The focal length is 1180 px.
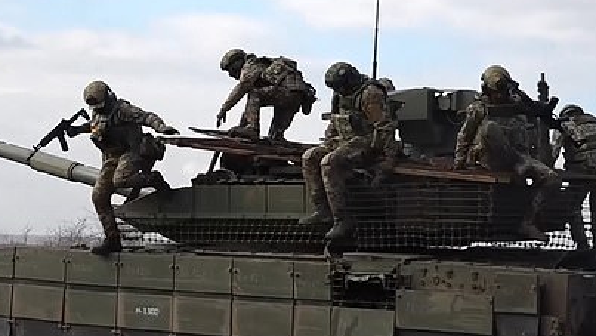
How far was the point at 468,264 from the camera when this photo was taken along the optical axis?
440 inches

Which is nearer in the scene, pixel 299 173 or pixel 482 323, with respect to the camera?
pixel 482 323

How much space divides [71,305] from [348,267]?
11.6 feet

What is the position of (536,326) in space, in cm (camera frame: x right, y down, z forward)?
(211, 140, 1059)

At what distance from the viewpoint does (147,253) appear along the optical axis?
42.4ft

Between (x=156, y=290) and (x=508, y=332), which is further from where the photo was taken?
(x=156, y=290)

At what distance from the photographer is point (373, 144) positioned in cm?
1193

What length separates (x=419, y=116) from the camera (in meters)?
13.3

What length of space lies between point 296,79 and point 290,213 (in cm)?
202

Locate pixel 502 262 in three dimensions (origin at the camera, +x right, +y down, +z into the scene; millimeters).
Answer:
(2013, 936, 11808)

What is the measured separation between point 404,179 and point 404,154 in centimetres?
64

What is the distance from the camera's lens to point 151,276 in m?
12.8

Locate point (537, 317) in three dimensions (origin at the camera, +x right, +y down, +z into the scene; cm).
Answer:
(212, 132, 1059)

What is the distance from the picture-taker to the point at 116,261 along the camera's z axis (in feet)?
42.9

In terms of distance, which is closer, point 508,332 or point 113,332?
point 508,332

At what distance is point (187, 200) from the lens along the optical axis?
13.4 m

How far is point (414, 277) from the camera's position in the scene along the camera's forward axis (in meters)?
11.2

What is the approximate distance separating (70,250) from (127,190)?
3.15 ft

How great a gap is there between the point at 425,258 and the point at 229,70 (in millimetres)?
3858

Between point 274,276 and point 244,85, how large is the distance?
277cm

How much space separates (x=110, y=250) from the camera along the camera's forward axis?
43.3ft
